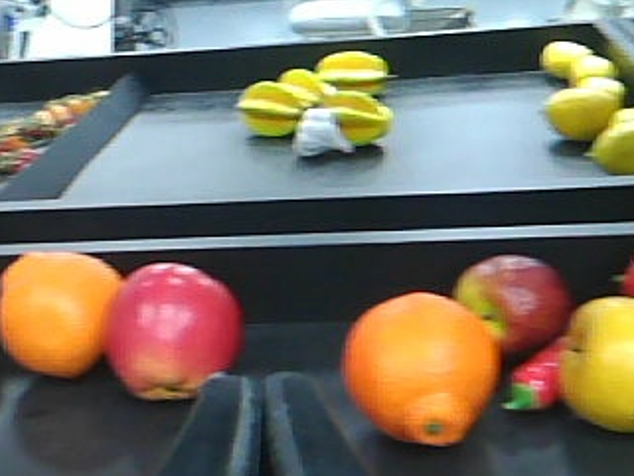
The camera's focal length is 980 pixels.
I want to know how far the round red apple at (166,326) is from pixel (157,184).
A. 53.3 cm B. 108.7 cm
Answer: A.
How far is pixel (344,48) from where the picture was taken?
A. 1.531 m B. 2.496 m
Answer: A.
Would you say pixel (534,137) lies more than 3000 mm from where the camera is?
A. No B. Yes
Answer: A.
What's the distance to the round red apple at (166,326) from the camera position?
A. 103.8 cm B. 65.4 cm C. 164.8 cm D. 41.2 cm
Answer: B.
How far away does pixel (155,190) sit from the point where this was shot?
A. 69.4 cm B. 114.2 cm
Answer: B.
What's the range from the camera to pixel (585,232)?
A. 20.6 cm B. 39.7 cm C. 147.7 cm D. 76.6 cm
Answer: D.
